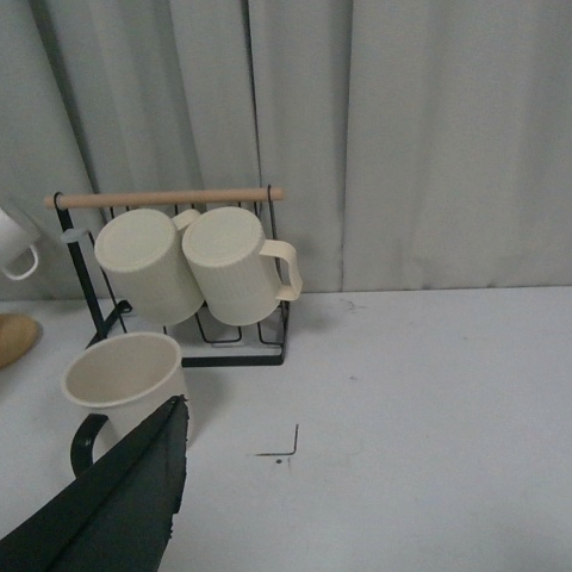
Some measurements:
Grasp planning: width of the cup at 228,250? 3.5 inches.
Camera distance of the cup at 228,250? 16.7 inches.
